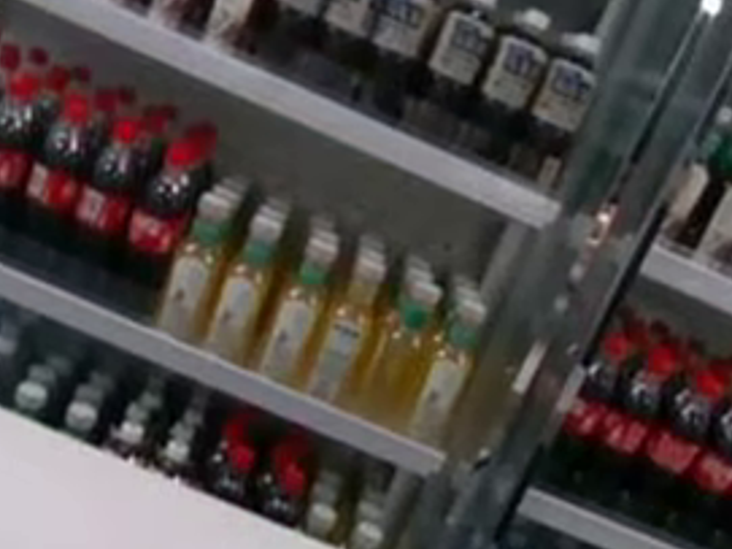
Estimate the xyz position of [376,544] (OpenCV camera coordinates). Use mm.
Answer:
(13, 374, 1203)

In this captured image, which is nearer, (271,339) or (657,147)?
(657,147)

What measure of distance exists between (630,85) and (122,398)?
812 millimetres

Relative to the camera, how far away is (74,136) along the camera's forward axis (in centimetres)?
112.7

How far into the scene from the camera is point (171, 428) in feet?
4.14

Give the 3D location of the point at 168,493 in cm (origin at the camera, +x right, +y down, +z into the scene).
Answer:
(-14.5, 16.0, 62.9)

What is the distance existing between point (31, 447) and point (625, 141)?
748 mm

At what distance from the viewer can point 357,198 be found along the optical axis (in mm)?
1459

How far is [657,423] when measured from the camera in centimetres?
122.0

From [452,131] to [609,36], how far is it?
0.761 feet

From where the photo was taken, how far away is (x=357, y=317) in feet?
3.85

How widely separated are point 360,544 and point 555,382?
362 millimetres

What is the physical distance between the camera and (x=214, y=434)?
1.28 m

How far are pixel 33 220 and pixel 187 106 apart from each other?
14.46 inches

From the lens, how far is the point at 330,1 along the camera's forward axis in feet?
3.76

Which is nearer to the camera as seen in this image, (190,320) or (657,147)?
(657,147)

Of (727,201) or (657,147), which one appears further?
(727,201)

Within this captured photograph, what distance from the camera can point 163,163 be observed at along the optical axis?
3.820 ft

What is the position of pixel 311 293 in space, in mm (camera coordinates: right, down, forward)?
(-74, 27, 1170)

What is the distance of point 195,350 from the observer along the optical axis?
114.5 centimetres

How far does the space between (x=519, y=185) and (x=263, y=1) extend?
0.40m
